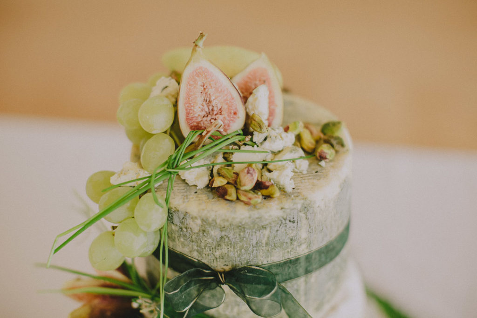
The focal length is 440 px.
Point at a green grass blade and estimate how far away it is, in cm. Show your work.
Location: (94, 277)
Opposite edges: (36, 264), (142, 289)
Span in the image = sqrt((142 - 36)**2 + (289 - 264)**2) = 109 px
Real span ~ 6.9 cm
Depth = focal length * real span / span in the image = 440 * 6.9 / 109 = 27.9 cm
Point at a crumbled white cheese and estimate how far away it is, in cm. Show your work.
Location: (259, 103)
Opposite edges: (259, 85), (265, 124)
Span in the image = sqrt((265 - 259)**2 + (124 - 85)**2) = 39 px
Real span ~ 2.2 cm
Depth = focal length * real span / span in the image = 440 * 2.2 / 39 = 24.8 cm
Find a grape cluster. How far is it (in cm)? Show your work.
Location: (144, 208)
Opposite edges: (114, 268), (154, 75)
Span in the image = sqrt((154 - 114)**2 + (268 - 75)**2) = 197 px
Real span ~ 10.7 cm
Depth = focal length * real span / span in the image = 440 * 10.7 / 197 = 23.9 cm
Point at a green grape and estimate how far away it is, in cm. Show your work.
Location: (156, 152)
Opposite edges: (144, 168), (168, 136)
Span in the image = sqrt((168 - 144)**2 + (168 - 136)**2) = 40 px
Real span ~ 2.2 cm
Depth = focal length * real span / span in the image = 440 * 2.2 / 40 = 24.2 cm
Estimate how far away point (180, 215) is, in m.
0.23
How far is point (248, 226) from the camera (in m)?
0.23
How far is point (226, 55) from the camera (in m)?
0.30
